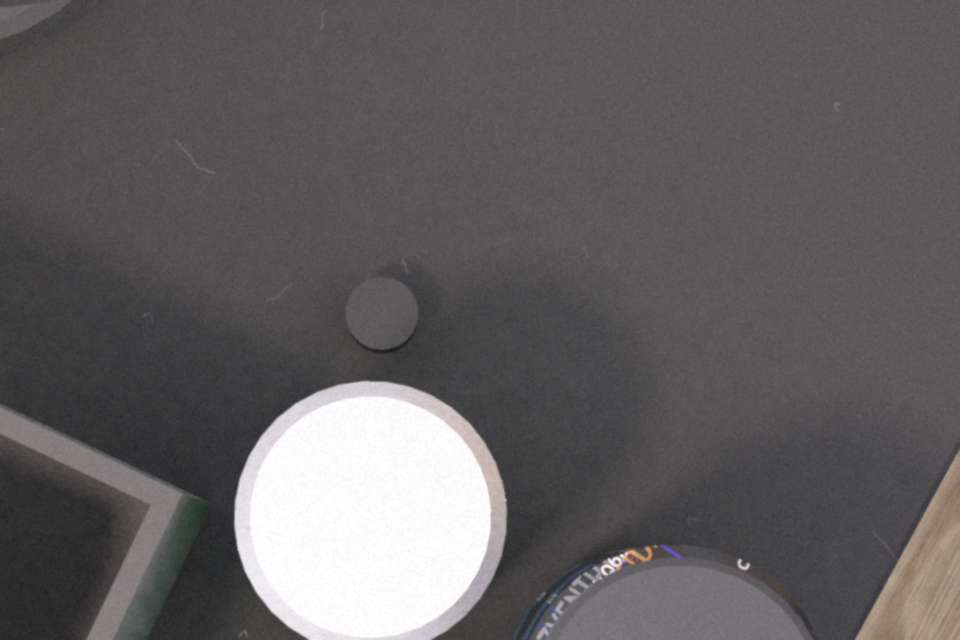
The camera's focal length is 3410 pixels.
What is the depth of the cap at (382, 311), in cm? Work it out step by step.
True size ≈ 2.1 cm
Endpoints: (382, 277), (382, 353)
Apparent size = 353 − 277 = 76 px
Depth = focal length × true size / apparent size = 3410 × 2.1 / 76 = 94.2 cm
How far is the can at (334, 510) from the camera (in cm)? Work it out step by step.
True size ≈ 6.6 cm
Endpoints: (235, 510), (506, 510)
Apparent size = 506 − 235 = 271 px
Depth = focal length × true size / apparent size = 3410 × 6.6 / 271 = 83.0 cm
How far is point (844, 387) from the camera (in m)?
0.950
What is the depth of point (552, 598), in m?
0.845
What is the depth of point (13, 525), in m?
0.939
